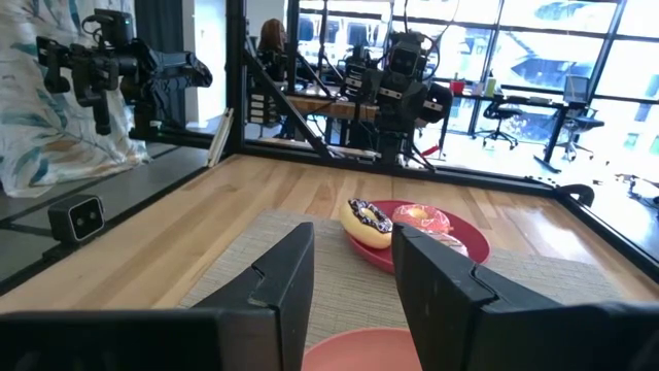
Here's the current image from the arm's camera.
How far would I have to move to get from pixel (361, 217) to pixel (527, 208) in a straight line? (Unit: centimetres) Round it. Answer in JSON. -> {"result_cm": 39}
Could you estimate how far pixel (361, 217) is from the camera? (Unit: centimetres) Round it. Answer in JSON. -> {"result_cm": 45}
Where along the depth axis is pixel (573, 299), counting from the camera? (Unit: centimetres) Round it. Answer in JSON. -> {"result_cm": 39}
